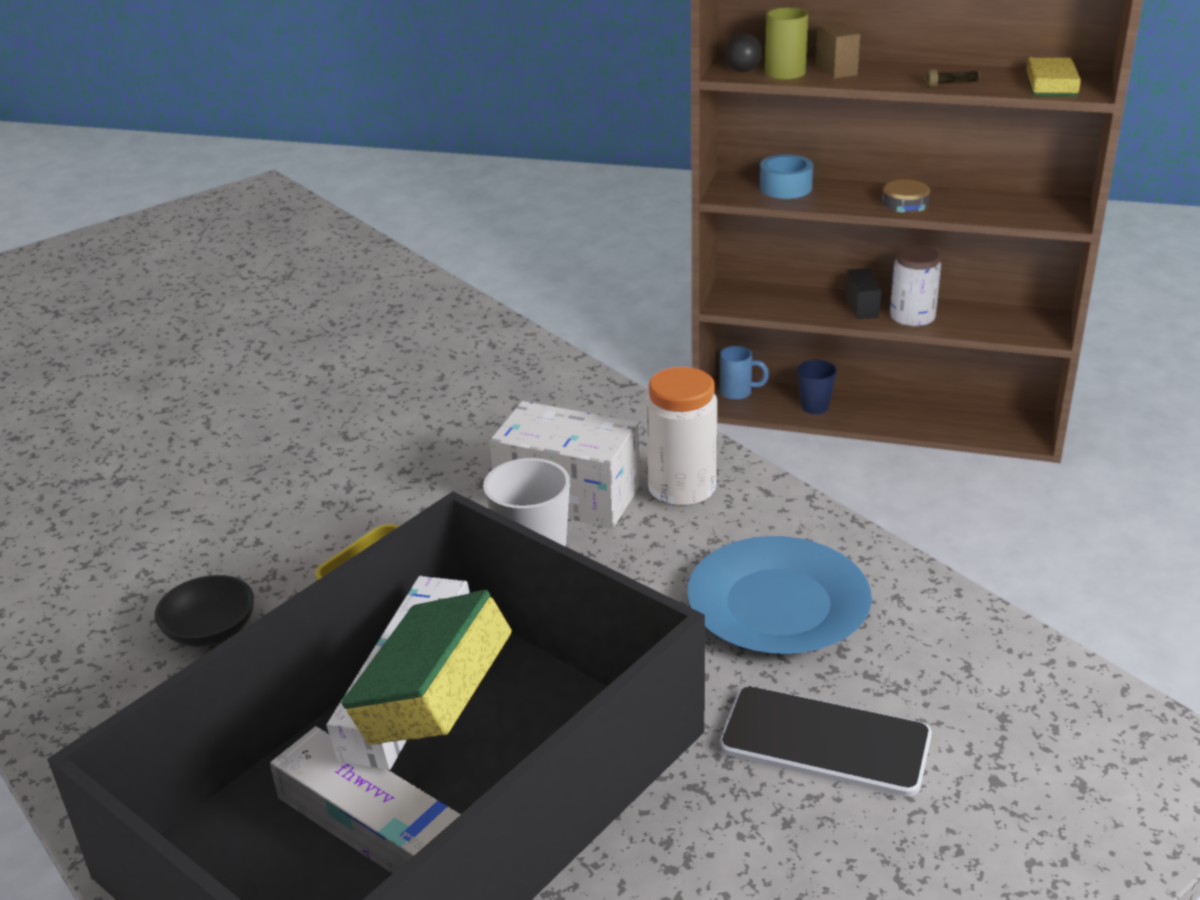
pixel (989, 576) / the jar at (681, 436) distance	131.8 centimeters.
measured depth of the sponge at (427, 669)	93.0 centimeters.
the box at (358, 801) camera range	97.3 centimeters.
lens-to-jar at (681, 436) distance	127.0 centimeters.
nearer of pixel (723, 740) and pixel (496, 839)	Pixel (496, 839).
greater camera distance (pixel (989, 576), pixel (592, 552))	Pixel (989, 576).
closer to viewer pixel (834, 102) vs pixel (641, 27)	Pixel (834, 102).
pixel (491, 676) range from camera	113.0 centimeters.
